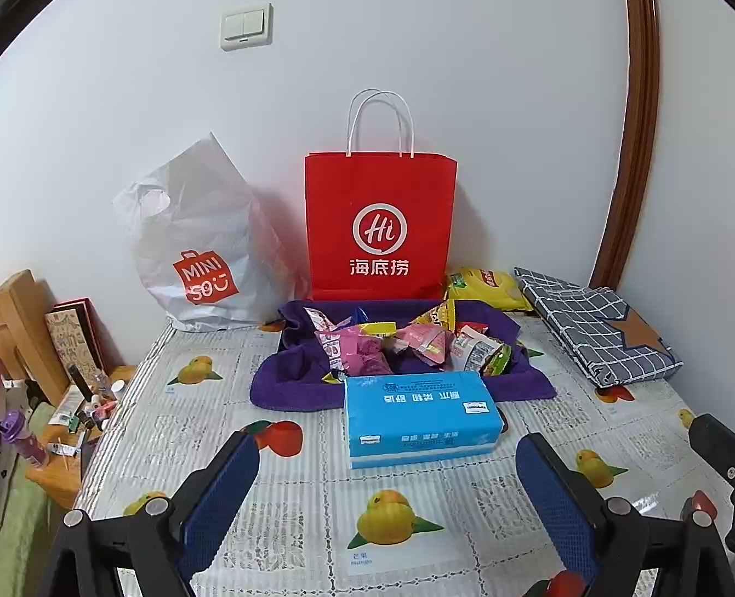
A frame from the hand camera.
Input: The spot at (507, 338) — depth? Tell me briefly.
Output: Maybe 46.8 cm.
Input: Which of the spot at (223, 556) and the spot at (594, 380) is at the front, depth-wise? Tell me briefly.
Output: The spot at (223, 556), it seems.
Input: How far into the scene is the spot at (327, 64), counting from the camera? Tell me briefly.
Output: Close to 46.8 cm.
Input: What's the camera's distance to the spot at (456, 231)? Tell me briefly.
Output: That's 64.5 cm.
